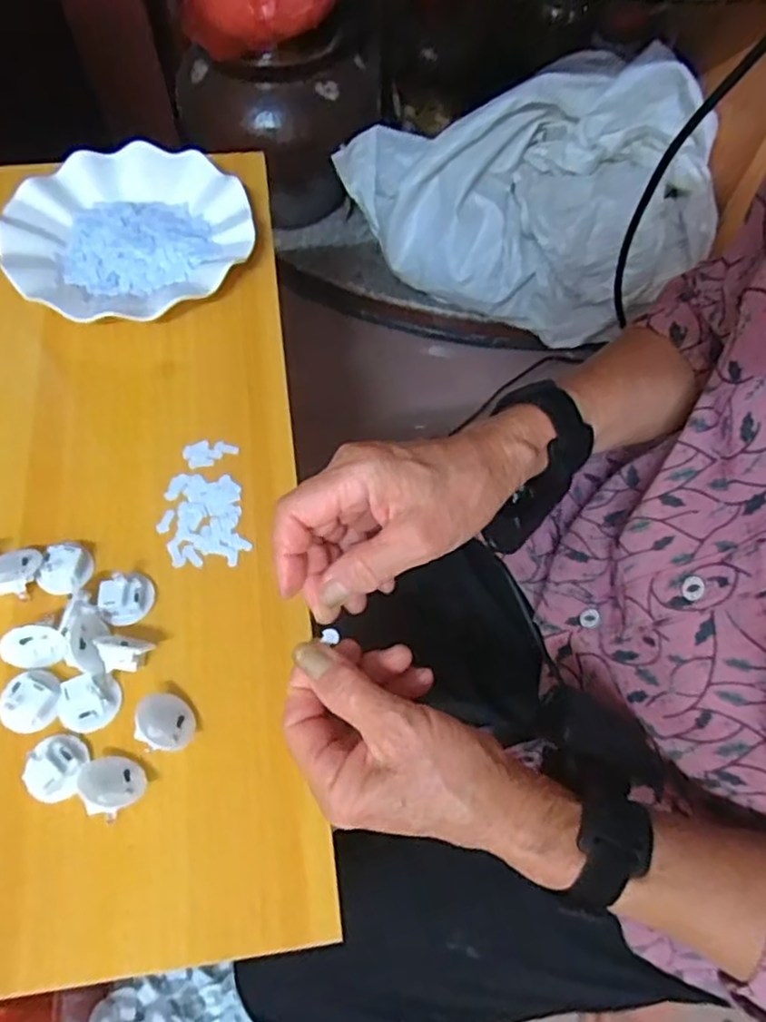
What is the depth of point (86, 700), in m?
0.36
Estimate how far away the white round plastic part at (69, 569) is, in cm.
40.3
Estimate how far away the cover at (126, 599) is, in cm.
39.6
